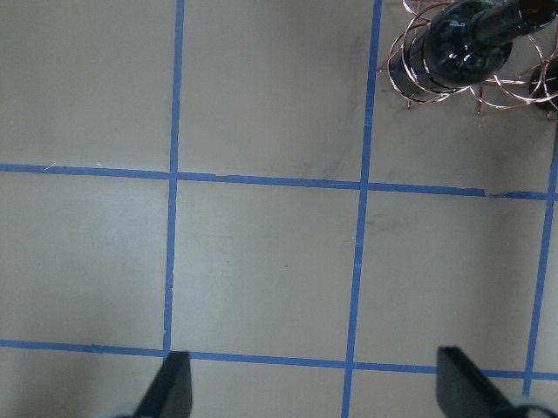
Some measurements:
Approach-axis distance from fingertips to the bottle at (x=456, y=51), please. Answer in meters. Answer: The bottle at (x=456, y=51) is 0.186 m ahead.
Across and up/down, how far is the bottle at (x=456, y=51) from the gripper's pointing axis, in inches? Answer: Shift 5.2 in to the right and 6.7 in up.
